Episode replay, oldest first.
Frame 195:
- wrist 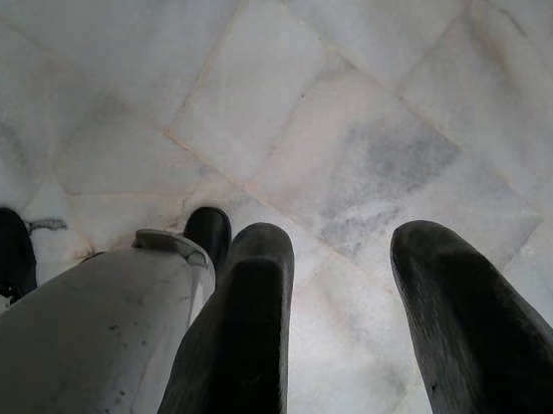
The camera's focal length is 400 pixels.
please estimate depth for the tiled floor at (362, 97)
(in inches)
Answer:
It's roughly 24.7 in from the lens.
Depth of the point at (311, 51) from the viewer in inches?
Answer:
24.2 in from the camera.
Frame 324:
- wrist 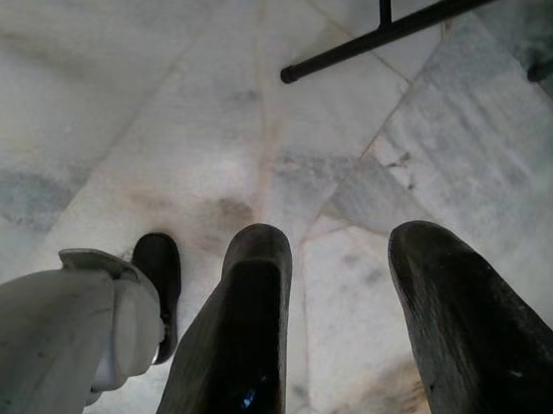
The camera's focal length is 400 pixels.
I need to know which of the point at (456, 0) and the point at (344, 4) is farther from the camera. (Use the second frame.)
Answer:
The point at (344, 4), I'd say.
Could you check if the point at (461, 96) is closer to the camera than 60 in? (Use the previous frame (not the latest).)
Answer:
Yes.
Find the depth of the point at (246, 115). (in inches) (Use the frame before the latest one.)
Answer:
About 24.3 in from the camera.
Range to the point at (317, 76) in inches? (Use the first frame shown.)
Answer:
I'd say 24.4 in.
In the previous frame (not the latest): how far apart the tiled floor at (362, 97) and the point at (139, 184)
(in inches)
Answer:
~14.4 in
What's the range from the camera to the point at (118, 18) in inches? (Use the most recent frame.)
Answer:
About 23.3 in from the camera.
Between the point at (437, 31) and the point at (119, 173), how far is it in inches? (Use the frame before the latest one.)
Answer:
About 21.1 in.
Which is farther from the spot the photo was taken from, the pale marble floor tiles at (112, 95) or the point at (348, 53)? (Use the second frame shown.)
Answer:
The pale marble floor tiles at (112, 95) is further.
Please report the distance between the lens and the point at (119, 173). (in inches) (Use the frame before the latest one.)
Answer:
The camera is 23.9 in from the point at (119, 173).
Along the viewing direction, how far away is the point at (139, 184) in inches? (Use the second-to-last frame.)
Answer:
24.1 in or so.
